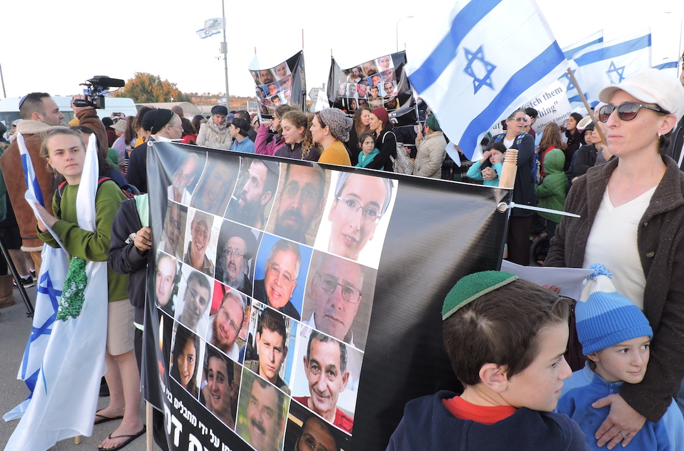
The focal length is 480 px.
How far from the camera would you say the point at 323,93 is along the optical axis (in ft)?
37.8

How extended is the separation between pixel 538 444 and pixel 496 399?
0.42 ft

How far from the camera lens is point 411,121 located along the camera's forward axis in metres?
9.00

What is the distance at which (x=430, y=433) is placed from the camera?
3.58 ft

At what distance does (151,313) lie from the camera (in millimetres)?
2369

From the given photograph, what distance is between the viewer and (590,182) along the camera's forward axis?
1889mm

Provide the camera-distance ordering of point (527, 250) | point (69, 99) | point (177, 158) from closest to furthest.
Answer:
point (177, 158), point (527, 250), point (69, 99)

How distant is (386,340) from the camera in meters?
1.28

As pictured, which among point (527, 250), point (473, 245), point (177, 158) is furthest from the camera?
point (527, 250)

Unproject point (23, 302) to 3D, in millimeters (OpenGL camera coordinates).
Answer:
(-3670, -890, -5652)

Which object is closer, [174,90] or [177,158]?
[177,158]

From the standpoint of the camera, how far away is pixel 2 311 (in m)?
5.38

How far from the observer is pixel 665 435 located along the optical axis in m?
1.51

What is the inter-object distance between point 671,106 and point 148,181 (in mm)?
2293

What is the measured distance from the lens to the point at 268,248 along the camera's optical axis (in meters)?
1.67

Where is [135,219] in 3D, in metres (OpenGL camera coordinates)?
(-1.09, 0.03, -2.58)

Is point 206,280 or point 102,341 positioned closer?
point 206,280

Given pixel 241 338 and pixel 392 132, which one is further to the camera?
pixel 392 132

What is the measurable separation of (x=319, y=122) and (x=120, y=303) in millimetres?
2459

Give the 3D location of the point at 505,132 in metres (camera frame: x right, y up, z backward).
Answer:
(2.02, 1.14, -5.92)

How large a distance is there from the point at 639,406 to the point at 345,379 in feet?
3.09

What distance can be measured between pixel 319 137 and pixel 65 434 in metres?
3.07

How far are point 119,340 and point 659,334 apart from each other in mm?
2745
